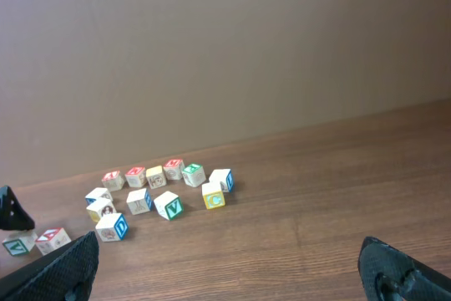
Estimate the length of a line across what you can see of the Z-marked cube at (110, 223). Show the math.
Physical size ≈ 4.2 cm
Edge pixels: (106, 215), (118, 240)
Apparent size = √((118 - 106)² + (240 - 215)²) = 28 px
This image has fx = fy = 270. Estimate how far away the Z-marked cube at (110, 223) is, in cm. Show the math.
Distance = focal length × physical size / apparent size = 270 × 4.2 / 28 = 40.5 cm
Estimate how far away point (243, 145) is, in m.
0.607
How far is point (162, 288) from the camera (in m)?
0.310
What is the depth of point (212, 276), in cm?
31.0
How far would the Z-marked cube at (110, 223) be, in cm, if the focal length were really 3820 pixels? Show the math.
Distance = focal length × physical size / apparent size = 3820 × 4.2 / 28 = 573.0 cm
